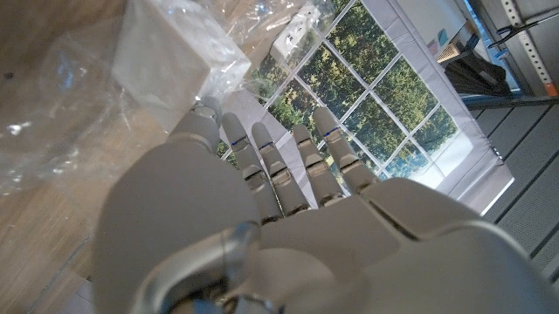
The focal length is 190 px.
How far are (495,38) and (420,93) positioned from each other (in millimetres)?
1334

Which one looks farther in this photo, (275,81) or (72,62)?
(275,81)

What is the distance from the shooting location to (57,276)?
12.60 inches

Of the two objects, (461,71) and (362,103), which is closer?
(362,103)

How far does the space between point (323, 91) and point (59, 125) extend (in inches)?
22.69

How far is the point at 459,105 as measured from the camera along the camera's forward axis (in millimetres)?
623

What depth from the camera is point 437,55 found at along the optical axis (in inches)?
52.97

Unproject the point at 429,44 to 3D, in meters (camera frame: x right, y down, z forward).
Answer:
(1.052, -0.742, 1.327)

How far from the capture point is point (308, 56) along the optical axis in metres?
0.576

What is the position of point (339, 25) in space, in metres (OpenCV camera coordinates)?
(0.186, -0.365, 0.564)

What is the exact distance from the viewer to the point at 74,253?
313 millimetres

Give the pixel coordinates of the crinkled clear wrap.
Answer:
[52, 131]

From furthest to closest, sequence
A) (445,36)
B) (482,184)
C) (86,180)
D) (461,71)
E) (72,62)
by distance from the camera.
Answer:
(461,71) → (445,36) → (482,184) → (86,180) → (72,62)

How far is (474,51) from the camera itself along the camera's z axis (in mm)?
1417

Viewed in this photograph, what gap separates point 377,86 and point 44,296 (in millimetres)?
872

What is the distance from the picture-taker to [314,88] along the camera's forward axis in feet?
1.924

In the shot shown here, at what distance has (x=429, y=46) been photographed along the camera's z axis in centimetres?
133.0

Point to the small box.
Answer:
(170,60)

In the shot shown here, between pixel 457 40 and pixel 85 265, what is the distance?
2.164m
